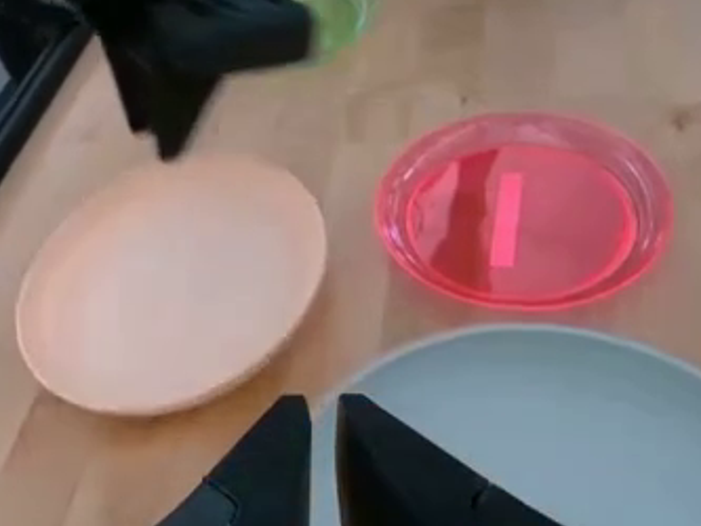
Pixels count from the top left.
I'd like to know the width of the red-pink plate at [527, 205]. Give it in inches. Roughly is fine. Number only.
6
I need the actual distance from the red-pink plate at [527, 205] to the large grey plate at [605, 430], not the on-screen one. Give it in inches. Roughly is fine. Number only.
6
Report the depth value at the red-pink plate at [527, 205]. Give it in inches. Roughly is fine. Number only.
15
